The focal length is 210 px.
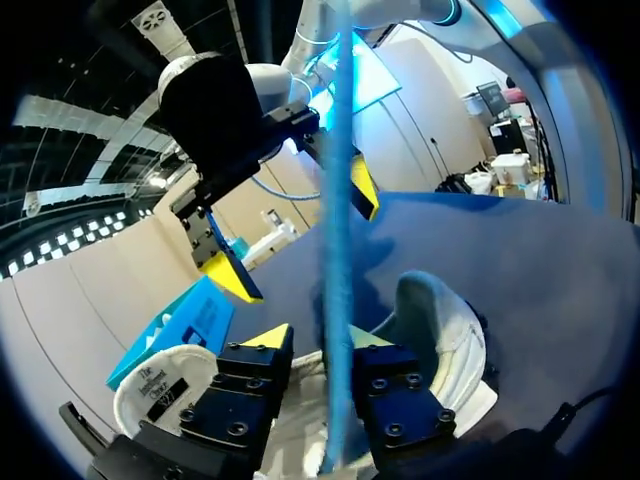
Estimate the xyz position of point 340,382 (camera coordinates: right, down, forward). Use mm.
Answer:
(9, 54, 71)

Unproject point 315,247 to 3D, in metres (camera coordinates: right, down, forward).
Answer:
(-0.009, 0.009, 0.659)

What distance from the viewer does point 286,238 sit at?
187.1 cm

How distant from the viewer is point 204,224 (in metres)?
0.124

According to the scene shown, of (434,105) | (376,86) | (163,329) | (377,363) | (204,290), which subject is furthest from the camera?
(434,105)

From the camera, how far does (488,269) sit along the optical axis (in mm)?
193

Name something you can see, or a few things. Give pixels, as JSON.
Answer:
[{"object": "insole", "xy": [335, 200]}]

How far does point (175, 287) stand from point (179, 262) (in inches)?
13.95

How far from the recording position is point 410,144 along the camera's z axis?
1.954 m

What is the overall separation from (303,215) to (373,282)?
1915 millimetres

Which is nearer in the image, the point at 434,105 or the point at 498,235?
the point at 498,235

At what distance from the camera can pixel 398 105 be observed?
180.1 cm

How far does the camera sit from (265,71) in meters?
0.221

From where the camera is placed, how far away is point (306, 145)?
5.57 inches

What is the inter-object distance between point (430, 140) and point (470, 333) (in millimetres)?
2507

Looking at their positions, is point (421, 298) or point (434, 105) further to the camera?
point (434, 105)

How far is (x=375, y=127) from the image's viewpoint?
1869 millimetres

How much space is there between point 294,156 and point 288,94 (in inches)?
70.64
